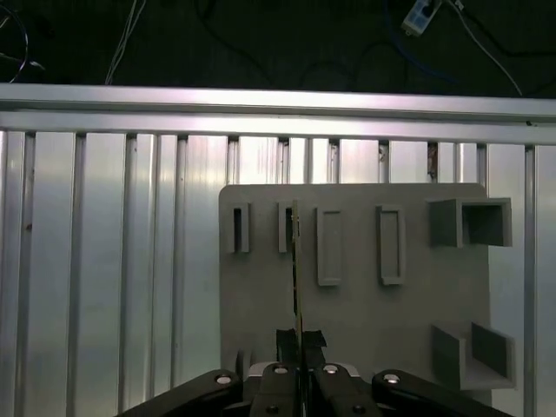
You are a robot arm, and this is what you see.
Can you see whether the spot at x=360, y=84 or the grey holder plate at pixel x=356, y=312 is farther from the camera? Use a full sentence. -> For the spot at x=360, y=84 versus the grey holder plate at pixel x=356, y=312, the deeper object is the spot at x=360, y=84.
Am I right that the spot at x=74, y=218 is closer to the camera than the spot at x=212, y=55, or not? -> yes
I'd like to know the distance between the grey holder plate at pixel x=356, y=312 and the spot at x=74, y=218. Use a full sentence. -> The real-world distance between the grey holder plate at pixel x=356, y=312 and the spot at x=74, y=218 is approximately 23.1 cm.
